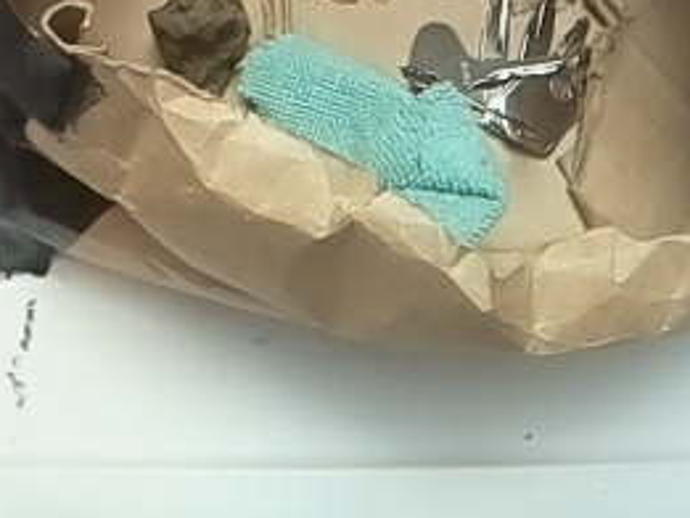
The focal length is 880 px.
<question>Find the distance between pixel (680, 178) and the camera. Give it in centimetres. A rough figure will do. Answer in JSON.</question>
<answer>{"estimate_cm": 30}</answer>
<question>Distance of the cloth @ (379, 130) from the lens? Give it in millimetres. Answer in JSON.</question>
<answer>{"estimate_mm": 260}</answer>
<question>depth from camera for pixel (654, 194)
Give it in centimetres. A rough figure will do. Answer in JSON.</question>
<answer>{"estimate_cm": 30}</answer>
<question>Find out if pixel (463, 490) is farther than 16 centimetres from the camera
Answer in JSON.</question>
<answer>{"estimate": true}</answer>
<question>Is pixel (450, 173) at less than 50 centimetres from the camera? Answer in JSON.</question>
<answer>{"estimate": true}</answer>
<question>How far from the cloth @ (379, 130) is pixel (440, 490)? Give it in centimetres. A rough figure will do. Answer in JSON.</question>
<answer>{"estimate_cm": 12}</answer>
